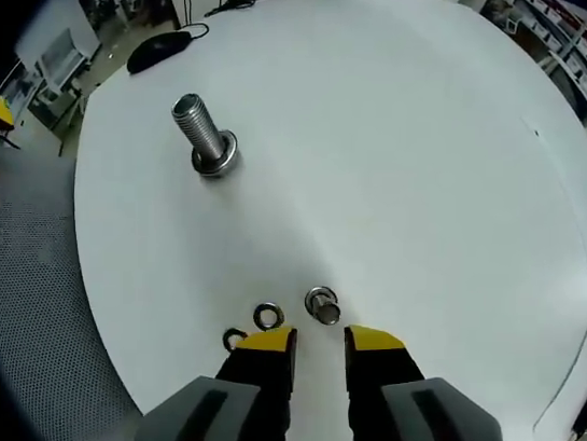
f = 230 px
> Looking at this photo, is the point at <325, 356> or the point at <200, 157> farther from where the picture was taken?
The point at <200, 157>.
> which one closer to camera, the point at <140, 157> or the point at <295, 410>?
The point at <295, 410>.
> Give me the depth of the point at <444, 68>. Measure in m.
0.197 metres.
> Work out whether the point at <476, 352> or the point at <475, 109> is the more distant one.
The point at <475, 109>.
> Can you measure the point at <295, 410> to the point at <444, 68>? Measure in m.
0.389 metres.
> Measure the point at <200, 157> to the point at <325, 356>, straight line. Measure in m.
0.157 metres.
